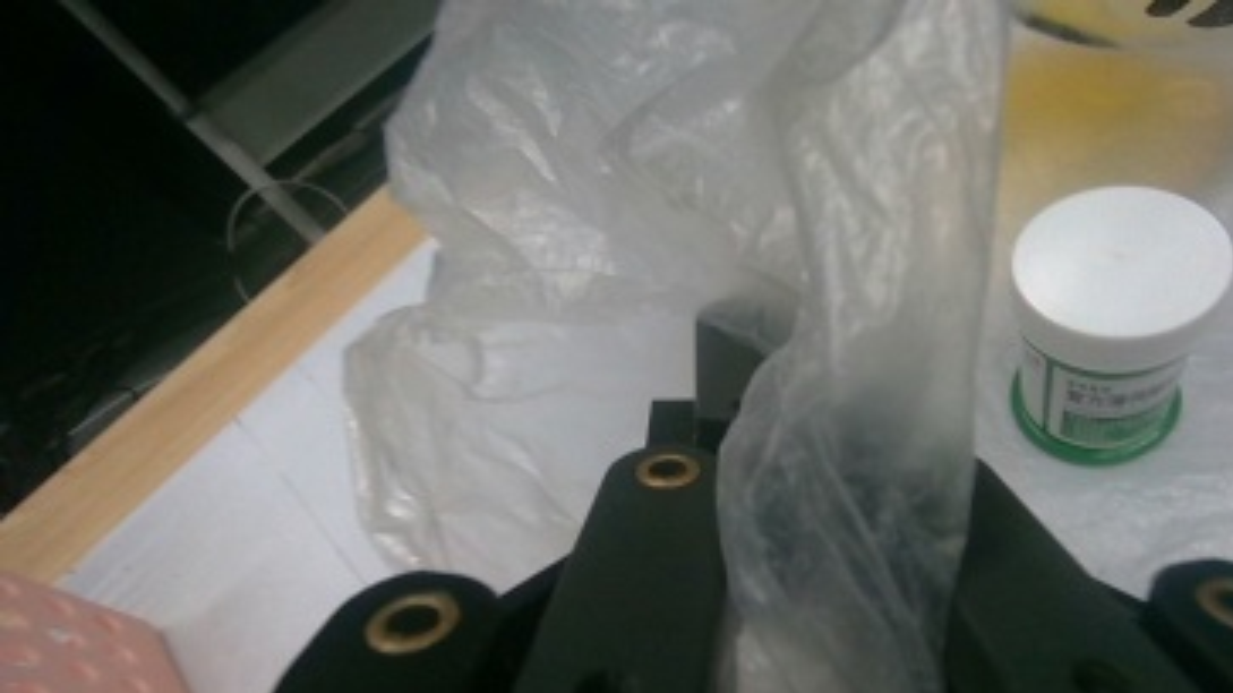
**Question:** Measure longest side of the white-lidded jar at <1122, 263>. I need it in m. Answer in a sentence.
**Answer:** The longest measurement of the white-lidded jar at <1122, 263> is around 0.064 m.

